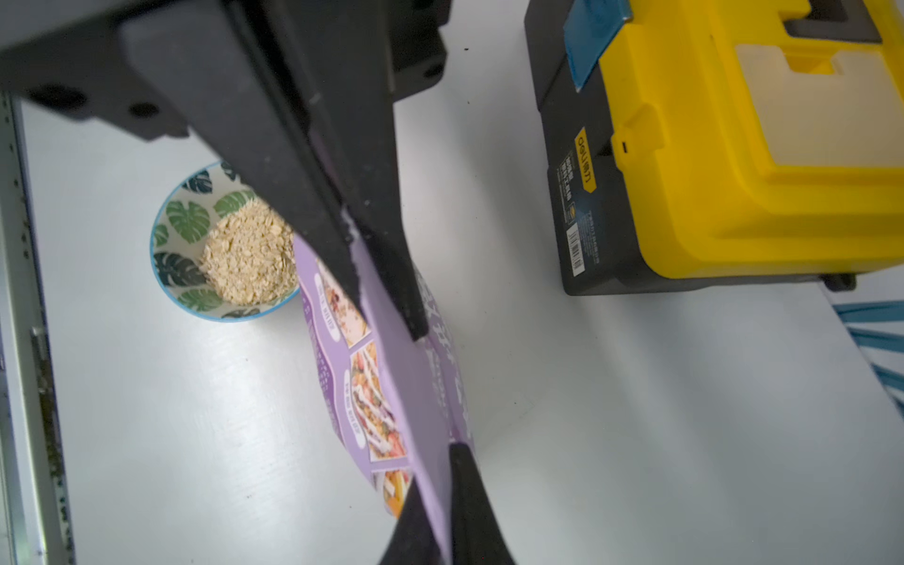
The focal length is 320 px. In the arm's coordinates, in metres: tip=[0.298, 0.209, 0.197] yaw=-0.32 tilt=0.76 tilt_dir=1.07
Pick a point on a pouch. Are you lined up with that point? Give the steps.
Pouch: at (391, 391)
Spot straight below the gripper: (407, 403)
Gap right in the image ≈ -0.018 m
Gap up in the image ≈ 0.018 m
Image right, in the arm's axes = (cos(yaw), sin(yaw)) = (cos(-0.32), sin(-0.32)) = (0.949, -0.315)
Image up, in the arm's axes = (-sin(yaw), cos(yaw)) = (0.315, 0.949)
Move = gap right × image right + gap up × image up = -0.018 × (0.949, -0.315) + 0.018 × (0.315, 0.949) = (-0.011, 0.023) m
Target = tip + move = (0.298, 0.209) + (-0.011, 0.023) = (0.287, 0.232) m
Distance to move = √((-0.011)² + 0.023²) = 0.025 m
Lined up (within 0.02 m)? 0.025 ≥ 0.02, so no
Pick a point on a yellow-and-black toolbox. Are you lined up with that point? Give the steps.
Yellow-and-black toolbox: at (733, 146)
Spot straight below the gripper: (407, 403)
Gap right in the image ≈ 0.136 m
Gap up in the image ≈ 0.120 m
Image right, in the arm's axes = (cos(yaw), sin(yaw)) = (cos(-0.32), sin(-0.32)) = (0.949, -0.315)
Image up, in the arm's axes = (-sin(yaw), cos(yaw)) = (0.315, 0.949)
Move = gap right × image right + gap up × image up = 0.136 × (0.949, -0.315) + 0.120 × (0.315, 0.949) = (0.167, 0.071) m
Target = tip + move = (0.298, 0.209) + (0.167, 0.071) = (0.465, 0.280) m
Distance to move = √(0.167² + 0.071²) = 0.181 m
Lined up (within 0.02 m)? 0.181 ≥ 0.02, so no
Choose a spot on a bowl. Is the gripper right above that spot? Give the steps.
Bowl: at (168, 273)
Spot straight below the gripper: (407, 403)
Gap right in the image ≈ -0.178 m
Gap up in the image ≈ 0.085 m
Image right, in the arm's axes = (cos(yaw), sin(yaw)) = (cos(-0.32), sin(-0.32)) = (0.949, -0.315)
Image up, in the arm's axes = (-sin(yaw), cos(yaw)) = (0.315, 0.949)
Move = gap right × image right + gap up × image up = -0.178 × (0.949, -0.315) + 0.085 × (0.315, 0.949) = (-0.142, 0.137) m
Target = tip + move = (0.298, 0.209) + (-0.142, 0.137) = (0.156, 0.346) m
Distance to move = √((-0.142)² + 0.137²) = 0.197 m
Lined up (within 0.02 m)? 0.197 ≥ 0.02, so no
